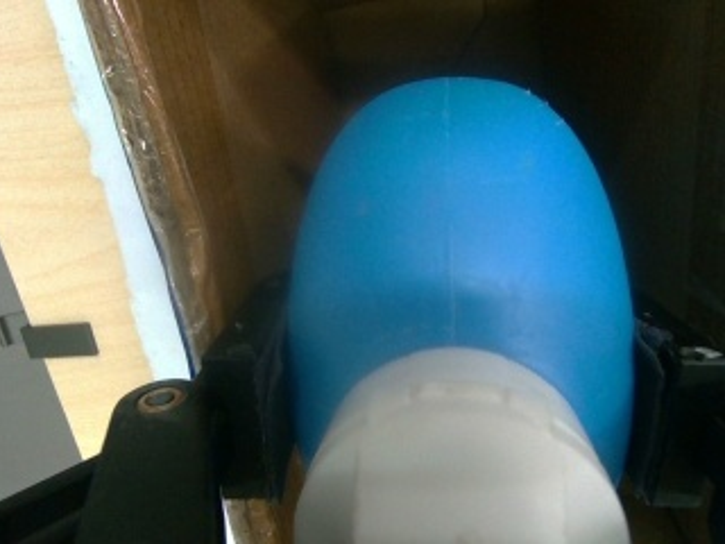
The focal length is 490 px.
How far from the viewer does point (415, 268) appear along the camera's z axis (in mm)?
72

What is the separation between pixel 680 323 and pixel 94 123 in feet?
0.87

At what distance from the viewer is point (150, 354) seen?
29.2 centimetres

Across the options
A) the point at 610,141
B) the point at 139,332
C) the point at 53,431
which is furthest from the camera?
the point at 53,431

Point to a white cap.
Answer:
(465,454)

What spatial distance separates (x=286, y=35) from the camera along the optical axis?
14.9 cm

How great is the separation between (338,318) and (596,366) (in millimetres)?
40

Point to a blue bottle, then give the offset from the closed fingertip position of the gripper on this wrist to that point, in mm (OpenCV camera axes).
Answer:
(458, 259), offset (-2, -9, -42)

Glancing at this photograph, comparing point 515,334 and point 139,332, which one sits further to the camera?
point 139,332

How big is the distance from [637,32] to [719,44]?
0.04 metres

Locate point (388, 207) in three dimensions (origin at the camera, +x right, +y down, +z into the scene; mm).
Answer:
(4, -10, 76)

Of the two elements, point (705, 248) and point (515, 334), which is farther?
point (705, 248)

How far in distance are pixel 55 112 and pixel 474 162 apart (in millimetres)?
263

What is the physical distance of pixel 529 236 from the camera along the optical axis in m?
0.07

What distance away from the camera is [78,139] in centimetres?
26.3

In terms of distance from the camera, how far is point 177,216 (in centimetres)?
7.9

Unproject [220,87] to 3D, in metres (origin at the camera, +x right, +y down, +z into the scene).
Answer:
(-0.028, -0.036, 0.098)

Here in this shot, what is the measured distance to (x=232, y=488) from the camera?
76 mm

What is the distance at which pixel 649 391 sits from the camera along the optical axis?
7.5 centimetres
